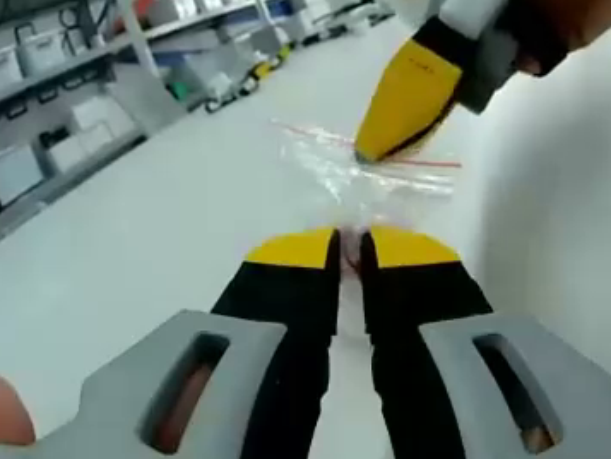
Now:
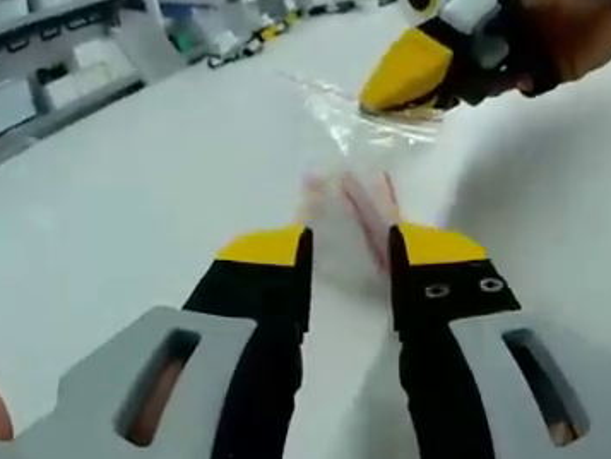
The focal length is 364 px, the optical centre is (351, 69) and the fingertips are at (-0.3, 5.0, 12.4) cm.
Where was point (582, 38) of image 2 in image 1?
[587, 2]
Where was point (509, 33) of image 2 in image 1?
[514, 23]
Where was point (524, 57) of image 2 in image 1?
[528, 40]
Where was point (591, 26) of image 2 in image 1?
out of view
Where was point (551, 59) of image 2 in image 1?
[556, 32]
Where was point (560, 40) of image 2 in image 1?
[563, 10]
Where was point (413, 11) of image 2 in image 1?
out of view
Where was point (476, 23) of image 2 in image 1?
[484, 25]
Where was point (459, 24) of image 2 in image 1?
[464, 28]
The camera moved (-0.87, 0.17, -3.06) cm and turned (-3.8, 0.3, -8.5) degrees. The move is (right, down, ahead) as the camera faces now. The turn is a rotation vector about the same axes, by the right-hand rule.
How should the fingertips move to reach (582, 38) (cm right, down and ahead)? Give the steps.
Same point in image 1: (587, 2)
Lens distortion: too large to triangulate
Estimated depth ≈ 20.7 cm
Right of the camera ≈ 15.5 cm
Down from the camera ≈ -2.1 cm
From the fingertips = (right, down, depth) - fingertips = (15.5, -2.1, 20.7) - (-0.3, 5.0, 12.4) = (15.8, -7.1, 8.3) cm
Is that point where the fingertips would close? no
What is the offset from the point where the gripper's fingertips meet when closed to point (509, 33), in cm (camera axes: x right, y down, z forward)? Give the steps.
Same point in image 1: (514, 23)
Lens distortion: significant, but it mostly cancels in the depth
Corrected for the turn = (514, 23) rotated by (3.8, -0.3, 8.5) degrees = (520, 23)
Parallax in x = 520 - 509 = 11 px
Pixels from centre = 520 - 351 = 169 px
Depth = (focal length · move right - pixels from centre · move ahead) / parallax = (364 · (-0.87) - 169 · (-3.06)) / 11 = (-316.68 - (-517.14)) / 11 = 200.46 / 11 = 18.2 cm
Right of the camera ≈ 8.5 cm
Down from the camera ≈ -1.9 cm
From the fingertips = (right, down, depth) - fingertips = (8.5, -1.9, 18.2) - (-0.3, 5.0, 12.4) = (8.8, -6.9, 5.8) cm
Is that point where the fingertips would close? no
